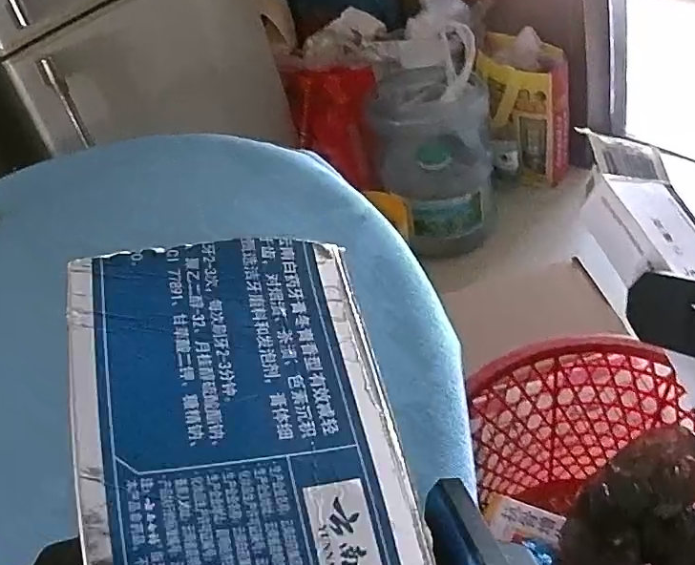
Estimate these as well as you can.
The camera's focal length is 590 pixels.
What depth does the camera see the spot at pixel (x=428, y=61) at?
around 1.220 m
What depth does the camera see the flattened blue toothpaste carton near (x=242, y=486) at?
around 0.087 m
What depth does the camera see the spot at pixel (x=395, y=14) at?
around 1.433 m
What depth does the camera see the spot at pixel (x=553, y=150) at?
around 1.349 m
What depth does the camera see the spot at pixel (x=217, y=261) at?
around 0.111 m
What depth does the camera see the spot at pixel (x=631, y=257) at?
around 0.147 m
